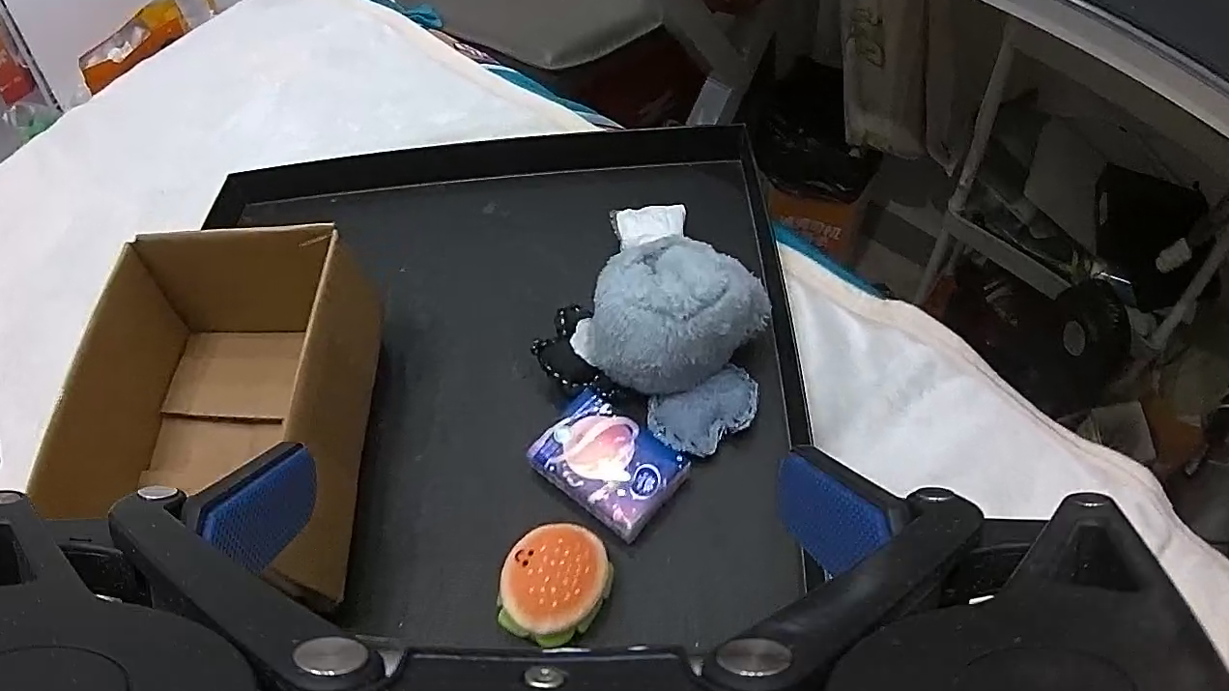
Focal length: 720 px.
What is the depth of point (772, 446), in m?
0.365
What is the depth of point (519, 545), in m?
0.320
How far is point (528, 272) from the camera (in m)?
0.465
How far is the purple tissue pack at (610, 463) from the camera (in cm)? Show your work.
Physical span ≈ 6.9 cm
Edge pixels: (558, 421), (662, 504)
Apparent span = √((662 − 558)² + (504 − 421)²) = 133 px
Distance = focal length × physical span ÷ apparent span = 720 × 6.9 ÷ 133 = 37.4 cm
